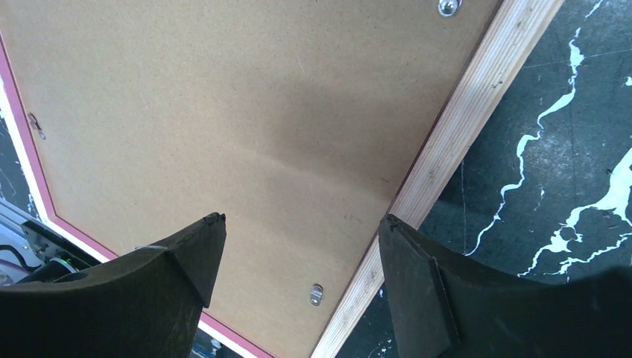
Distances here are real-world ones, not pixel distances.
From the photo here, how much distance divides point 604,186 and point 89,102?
307 millimetres

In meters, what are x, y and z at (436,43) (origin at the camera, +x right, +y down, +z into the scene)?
(0.049, -0.057, 0.131)

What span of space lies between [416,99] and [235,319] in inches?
9.90

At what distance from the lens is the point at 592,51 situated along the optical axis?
11.3cm

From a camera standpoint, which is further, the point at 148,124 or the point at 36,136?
the point at 36,136

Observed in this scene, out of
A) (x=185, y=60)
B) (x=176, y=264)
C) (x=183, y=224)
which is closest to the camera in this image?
(x=176, y=264)

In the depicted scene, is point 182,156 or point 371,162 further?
point 182,156

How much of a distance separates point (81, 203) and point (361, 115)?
29.2cm

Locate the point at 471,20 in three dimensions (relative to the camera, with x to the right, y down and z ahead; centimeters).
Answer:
(5.9, -6.2, 12.3)

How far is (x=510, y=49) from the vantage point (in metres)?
0.115

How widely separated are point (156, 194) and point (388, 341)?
206 mm

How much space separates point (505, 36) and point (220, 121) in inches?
5.76

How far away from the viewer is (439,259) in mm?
88

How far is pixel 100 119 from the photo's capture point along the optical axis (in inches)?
9.28

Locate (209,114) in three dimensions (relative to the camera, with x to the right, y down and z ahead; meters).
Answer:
(-0.063, -0.040, 0.190)

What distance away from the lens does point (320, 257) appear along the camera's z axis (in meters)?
0.219

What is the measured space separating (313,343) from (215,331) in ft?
0.352

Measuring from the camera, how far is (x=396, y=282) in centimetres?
11.7

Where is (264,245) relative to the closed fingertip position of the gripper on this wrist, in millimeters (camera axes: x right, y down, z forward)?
(-30, 28, 85)

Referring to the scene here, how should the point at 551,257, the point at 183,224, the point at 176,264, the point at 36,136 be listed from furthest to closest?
1. the point at 36,136
2. the point at 183,224
3. the point at 551,257
4. the point at 176,264

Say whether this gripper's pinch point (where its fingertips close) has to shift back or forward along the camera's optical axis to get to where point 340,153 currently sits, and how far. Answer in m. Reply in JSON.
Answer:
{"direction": "forward", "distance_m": 0.026}

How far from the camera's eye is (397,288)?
0.116 m

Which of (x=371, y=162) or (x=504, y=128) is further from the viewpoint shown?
(x=371, y=162)

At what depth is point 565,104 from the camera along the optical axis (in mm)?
124

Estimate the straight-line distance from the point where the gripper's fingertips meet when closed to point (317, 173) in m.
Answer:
0.046

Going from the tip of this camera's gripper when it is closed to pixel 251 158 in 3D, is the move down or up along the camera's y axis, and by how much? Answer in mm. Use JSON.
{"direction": "up", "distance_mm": 33}

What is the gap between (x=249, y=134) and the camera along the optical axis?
0.186 m
